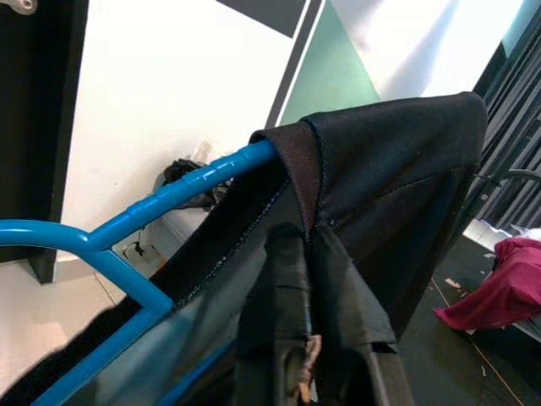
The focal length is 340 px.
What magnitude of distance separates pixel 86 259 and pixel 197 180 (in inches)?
1.65

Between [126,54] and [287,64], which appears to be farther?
[287,64]

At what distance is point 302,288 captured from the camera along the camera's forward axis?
0.226ft

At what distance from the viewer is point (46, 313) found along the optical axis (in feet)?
3.108

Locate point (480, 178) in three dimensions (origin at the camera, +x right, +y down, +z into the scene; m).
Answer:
(0.400, -0.030, 0.647)

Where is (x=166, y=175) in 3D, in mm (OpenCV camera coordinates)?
(-355, -62, 1135)

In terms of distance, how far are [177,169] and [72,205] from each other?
0.324 metres

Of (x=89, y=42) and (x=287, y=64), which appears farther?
(x=287, y=64)

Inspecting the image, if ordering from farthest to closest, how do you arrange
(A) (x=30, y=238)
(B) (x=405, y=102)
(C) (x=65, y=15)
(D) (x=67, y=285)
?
(D) (x=67, y=285)
(C) (x=65, y=15)
(B) (x=405, y=102)
(A) (x=30, y=238)

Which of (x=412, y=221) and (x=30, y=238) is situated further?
(x=412, y=221)

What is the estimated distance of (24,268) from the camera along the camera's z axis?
1053 mm

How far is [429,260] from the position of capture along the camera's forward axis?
15.8 cm

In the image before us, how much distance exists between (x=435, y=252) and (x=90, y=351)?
0.148 meters

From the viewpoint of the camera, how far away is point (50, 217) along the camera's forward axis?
0.952 m

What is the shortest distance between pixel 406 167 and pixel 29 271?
1257mm

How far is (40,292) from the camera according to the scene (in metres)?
0.998

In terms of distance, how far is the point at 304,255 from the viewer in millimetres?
82

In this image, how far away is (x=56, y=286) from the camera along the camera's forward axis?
103.9 centimetres

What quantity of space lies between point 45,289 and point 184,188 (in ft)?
3.824

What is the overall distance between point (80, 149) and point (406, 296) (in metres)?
0.985

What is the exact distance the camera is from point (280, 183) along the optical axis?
0.339 feet

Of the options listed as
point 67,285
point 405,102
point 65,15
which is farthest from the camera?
point 67,285

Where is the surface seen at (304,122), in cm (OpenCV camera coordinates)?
(1.0, -2.2, 10.3)
